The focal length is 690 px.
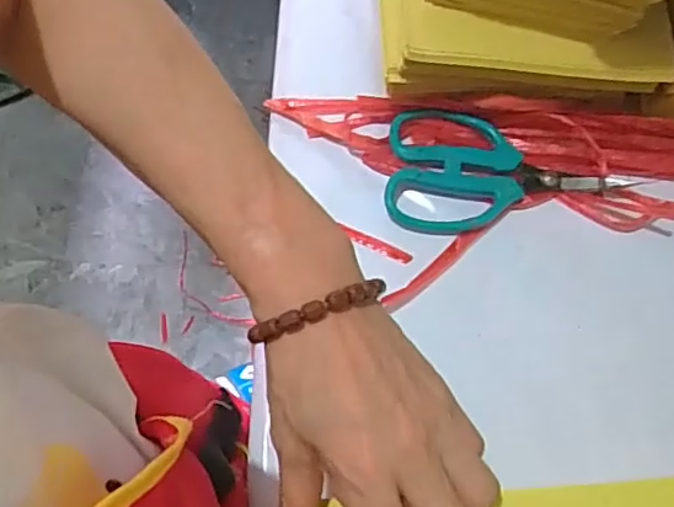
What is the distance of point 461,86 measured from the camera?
0.42m

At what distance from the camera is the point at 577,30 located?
1.308 feet

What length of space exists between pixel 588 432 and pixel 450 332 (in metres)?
0.10

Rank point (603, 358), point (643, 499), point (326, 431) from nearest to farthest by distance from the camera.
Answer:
point (326, 431) < point (643, 499) < point (603, 358)

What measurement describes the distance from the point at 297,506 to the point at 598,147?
0.968 ft

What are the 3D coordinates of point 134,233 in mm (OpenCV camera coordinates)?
(-408, -41, 1385)

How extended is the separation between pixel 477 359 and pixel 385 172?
130 mm

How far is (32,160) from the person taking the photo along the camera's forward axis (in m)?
1.44

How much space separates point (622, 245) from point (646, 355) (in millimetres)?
68

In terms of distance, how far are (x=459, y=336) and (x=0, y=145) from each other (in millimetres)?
1333

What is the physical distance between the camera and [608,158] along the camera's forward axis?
1.441 feet

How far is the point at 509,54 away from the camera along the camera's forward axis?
1.316ft

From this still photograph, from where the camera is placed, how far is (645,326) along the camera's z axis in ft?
1.39

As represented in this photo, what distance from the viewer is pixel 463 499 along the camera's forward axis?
0.880 ft

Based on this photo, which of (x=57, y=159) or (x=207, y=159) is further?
(x=57, y=159)

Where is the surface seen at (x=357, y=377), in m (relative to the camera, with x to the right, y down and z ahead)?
(0.008, 0.047, 0.263)

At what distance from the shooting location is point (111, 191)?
1.40 meters

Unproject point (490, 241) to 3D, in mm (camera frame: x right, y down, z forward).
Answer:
(95, -7, 424)

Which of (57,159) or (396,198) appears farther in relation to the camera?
(57,159)

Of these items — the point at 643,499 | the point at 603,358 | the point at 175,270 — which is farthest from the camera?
the point at 175,270

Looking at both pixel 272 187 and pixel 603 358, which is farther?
pixel 603 358

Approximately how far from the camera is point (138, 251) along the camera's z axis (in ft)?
4.53

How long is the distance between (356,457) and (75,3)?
0.658ft
